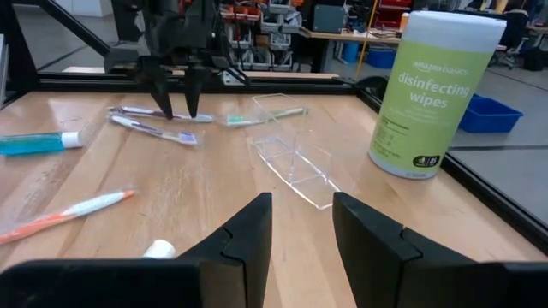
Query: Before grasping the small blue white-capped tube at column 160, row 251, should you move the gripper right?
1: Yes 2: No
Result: 2
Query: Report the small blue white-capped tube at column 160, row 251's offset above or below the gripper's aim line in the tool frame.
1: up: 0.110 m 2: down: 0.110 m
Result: 2
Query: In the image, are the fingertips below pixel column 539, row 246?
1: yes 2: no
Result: 2
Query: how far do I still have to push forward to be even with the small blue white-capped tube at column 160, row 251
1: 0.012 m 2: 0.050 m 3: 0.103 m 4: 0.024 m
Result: 3
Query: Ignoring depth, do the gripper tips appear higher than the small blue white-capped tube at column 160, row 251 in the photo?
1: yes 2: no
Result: 1
